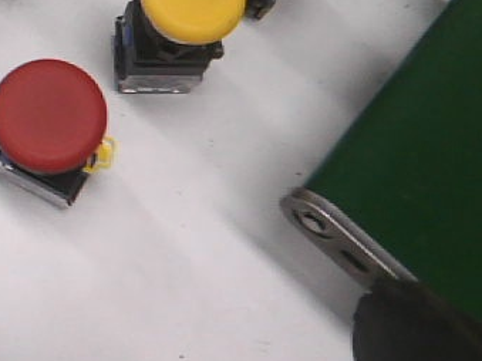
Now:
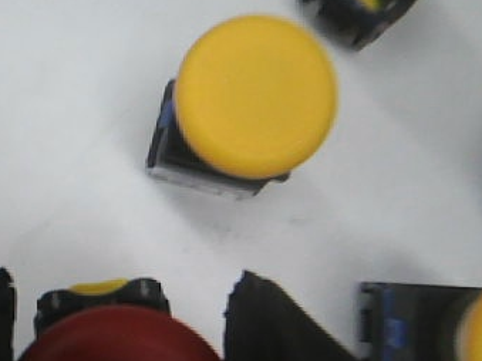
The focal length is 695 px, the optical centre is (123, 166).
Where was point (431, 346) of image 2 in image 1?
[141, 33]
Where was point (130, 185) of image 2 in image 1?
out of view
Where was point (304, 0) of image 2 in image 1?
out of view
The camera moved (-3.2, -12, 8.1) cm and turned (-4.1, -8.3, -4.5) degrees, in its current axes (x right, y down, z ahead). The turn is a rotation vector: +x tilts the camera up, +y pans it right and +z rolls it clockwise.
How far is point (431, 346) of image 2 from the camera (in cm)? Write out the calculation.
In image 1: (141, 33)
Lens distortion: small
With the camera's turn undone = (141, 33) rotated by (4.1, 8.3, 4.5) degrees = (257, -16)
Parallax in y = -16 - 346 = -362 px
Pixels from centre = -16 - 166 = -182 px
Depth = (focal length × move down - pixels from centre × move ahead) / parallax = (695 × (-12) - (-182) × 8.1) / (-362) = (-8340 - (-1474.2)) / (-362) = -6865.8 / (-362) = 19.0 cm
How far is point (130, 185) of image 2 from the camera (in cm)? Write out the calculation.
In image 1: out of view, so can't triangulate
Estimated depth ≈ 23.3 cm
